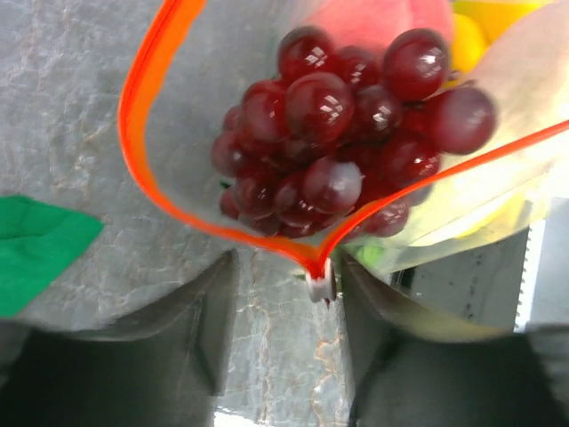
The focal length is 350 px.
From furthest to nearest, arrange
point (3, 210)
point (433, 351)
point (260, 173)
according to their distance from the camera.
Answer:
point (3, 210) > point (260, 173) > point (433, 351)

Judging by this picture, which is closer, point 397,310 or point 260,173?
point 397,310

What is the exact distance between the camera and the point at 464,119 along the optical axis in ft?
0.320

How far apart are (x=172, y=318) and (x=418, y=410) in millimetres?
53

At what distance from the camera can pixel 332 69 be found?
0.363 ft

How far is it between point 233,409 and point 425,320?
0.200 meters

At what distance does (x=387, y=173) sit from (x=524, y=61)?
53mm

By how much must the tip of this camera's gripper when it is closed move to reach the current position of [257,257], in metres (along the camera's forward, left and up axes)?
(0.112, 0.023, -0.014)

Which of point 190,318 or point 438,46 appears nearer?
point 190,318

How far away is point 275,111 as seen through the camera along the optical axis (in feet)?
0.355

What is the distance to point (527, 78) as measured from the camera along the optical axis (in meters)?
0.104

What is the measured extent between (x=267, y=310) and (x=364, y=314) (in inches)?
6.80

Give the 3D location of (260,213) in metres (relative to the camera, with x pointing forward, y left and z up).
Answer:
(0.126, 0.011, 0.000)

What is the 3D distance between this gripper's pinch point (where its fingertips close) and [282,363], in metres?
0.134

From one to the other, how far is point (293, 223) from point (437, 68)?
0.213 ft

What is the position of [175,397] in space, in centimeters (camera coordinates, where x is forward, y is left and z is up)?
(6.9, 2.3, -3.6)

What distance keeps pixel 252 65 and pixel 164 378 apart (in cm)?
28.0

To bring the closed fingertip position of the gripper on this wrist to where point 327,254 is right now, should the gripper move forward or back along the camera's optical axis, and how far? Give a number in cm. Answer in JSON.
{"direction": "back", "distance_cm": 2.8}

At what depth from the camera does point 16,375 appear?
1.32 inches

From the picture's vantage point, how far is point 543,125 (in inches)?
4.09

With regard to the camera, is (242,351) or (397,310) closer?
(397,310)

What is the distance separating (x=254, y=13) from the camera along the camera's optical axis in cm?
30.6

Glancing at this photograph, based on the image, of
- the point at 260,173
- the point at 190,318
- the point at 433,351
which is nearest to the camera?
the point at 433,351

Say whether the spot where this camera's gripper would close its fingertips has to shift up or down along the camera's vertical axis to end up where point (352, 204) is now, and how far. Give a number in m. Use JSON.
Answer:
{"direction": "up", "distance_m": 0.022}

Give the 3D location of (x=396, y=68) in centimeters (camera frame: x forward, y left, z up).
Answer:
(10.3, -3.2, 4.3)

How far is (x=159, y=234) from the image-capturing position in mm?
244

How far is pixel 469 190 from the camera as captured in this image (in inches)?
4.45
